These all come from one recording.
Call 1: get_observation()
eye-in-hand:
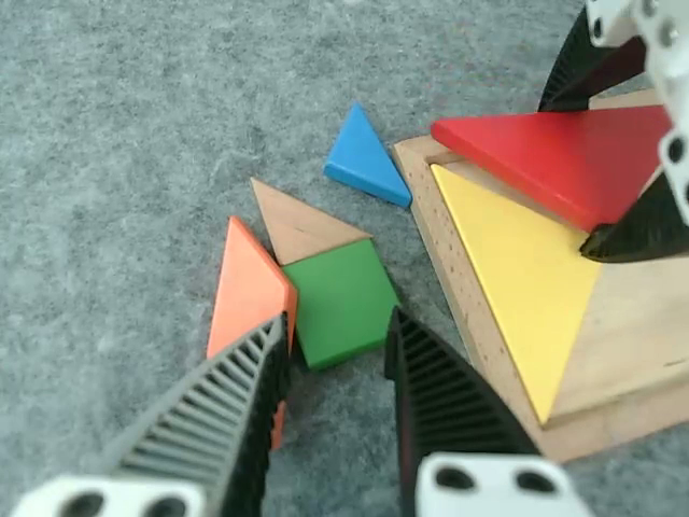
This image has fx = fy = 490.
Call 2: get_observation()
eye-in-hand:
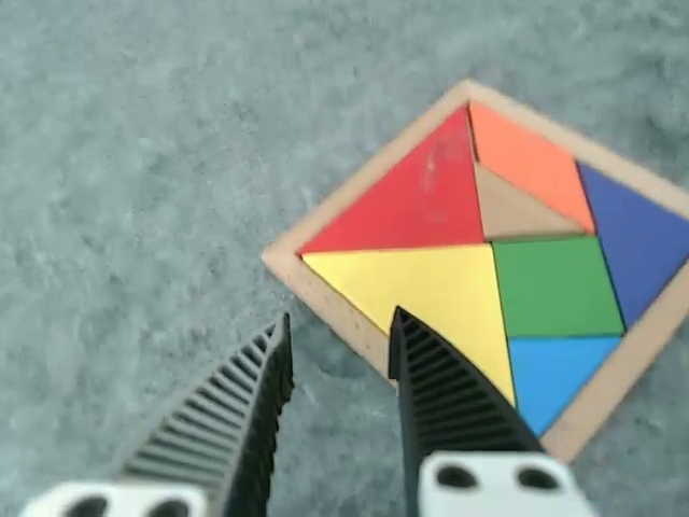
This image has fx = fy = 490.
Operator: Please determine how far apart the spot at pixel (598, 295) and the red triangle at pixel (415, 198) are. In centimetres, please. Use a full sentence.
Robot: Taking depth into account, the spot at pixel (598, 295) and the red triangle at pixel (415, 198) are 7.1 centimeters apart.
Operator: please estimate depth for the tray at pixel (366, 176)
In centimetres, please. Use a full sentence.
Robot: The distance between the lens and the tray at pixel (366, 176) is 19.8 centimeters.
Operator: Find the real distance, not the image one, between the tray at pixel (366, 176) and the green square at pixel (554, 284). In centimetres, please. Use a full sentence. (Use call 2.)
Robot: The distance separating the tray at pixel (366, 176) and the green square at pixel (554, 284) is roughly 8.1 centimeters.
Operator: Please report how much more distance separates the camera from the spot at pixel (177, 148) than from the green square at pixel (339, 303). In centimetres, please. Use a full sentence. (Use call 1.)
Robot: The spot at pixel (177, 148) sits deeper in the scene than the green square at pixel (339, 303), by 2.9 centimeters.
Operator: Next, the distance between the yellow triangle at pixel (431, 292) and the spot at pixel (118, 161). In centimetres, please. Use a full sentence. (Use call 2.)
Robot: The distance from the yellow triangle at pixel (431, 292) to the spot at pixel (118, 161) is 15.1 centimeters.
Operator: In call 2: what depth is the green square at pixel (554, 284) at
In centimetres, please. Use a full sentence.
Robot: The estimated depth of the green square at pixel (554, 284) from the camera is 16.4 centimeters.
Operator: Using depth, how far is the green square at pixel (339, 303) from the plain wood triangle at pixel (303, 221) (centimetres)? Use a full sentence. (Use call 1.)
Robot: The green square at pixel (339, 303) and the plain wood triangle at pixel (303, 221) sit about 3.2 centimeters from each other.
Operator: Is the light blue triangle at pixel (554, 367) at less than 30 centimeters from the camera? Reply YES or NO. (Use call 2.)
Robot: YES
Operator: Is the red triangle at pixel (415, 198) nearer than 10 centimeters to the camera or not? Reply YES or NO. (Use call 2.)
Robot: NO
